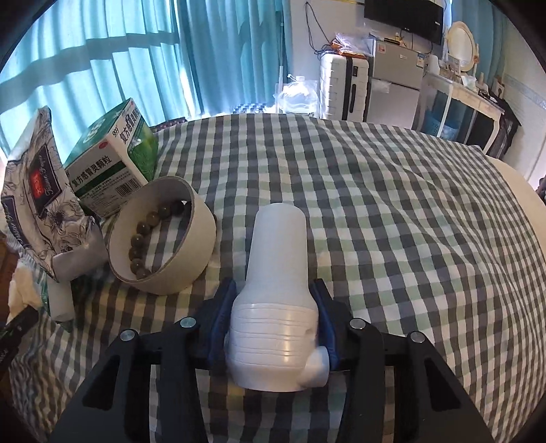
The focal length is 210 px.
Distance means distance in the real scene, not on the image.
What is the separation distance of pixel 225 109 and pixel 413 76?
1.561 m

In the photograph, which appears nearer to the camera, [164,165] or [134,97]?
[164,165]

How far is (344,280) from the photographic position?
0.384 ft

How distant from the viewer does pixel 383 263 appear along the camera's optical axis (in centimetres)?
11.9

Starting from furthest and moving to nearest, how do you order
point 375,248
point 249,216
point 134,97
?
point 134,97
point 249,216
point 375,248

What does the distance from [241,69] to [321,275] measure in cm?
183.5

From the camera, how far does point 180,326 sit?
0.070 m

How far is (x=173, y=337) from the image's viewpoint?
0.063m

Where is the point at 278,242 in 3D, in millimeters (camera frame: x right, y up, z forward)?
(3, -7, 105)

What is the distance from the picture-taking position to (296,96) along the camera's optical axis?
3.835 ft

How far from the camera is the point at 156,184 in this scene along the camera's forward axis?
14.1cm

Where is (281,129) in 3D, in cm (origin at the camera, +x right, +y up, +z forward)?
(1.0, 10.5, 20.7)

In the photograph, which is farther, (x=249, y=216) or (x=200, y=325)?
(x=249, y=216)

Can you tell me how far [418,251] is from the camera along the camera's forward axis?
4.68 inches

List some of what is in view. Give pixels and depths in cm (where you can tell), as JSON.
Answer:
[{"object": "bead bracelet", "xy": [143, 235]}, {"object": "tape ring", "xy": [201, 232]}, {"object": "green medicine box", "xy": [113, 160], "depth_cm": 12.7}]

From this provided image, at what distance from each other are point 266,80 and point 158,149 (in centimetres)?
164.9

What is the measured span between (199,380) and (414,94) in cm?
167.4

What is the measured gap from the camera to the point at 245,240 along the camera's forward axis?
0.139m
